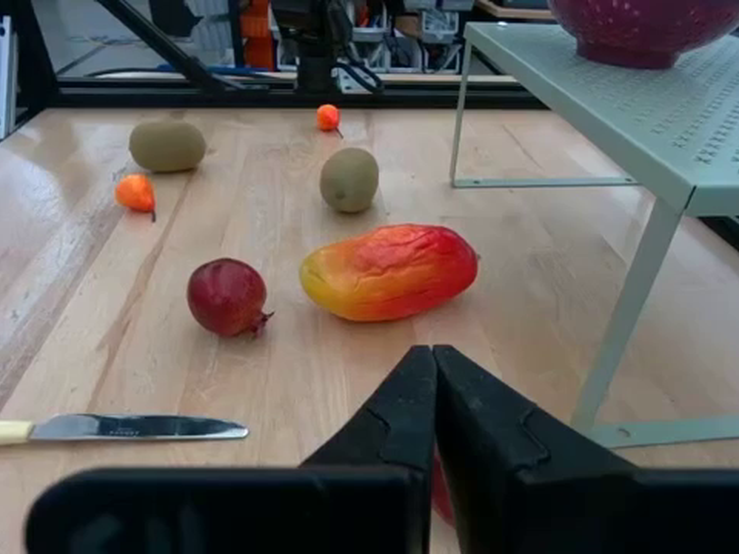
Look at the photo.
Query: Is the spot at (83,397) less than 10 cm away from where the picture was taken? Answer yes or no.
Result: no
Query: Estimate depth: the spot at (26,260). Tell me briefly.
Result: The spot at (26,260) sits about 39.0 cm away.
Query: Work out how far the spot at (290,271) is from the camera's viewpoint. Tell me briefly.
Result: 38.8 cm.
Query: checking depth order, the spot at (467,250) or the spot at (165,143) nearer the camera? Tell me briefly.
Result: The closer one is the spot at (467,250).
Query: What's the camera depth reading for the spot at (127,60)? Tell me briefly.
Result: The spot at (127,60) sits about 304.9 cm away.
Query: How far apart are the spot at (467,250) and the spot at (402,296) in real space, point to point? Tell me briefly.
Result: Somewhere around 6.0 cm.
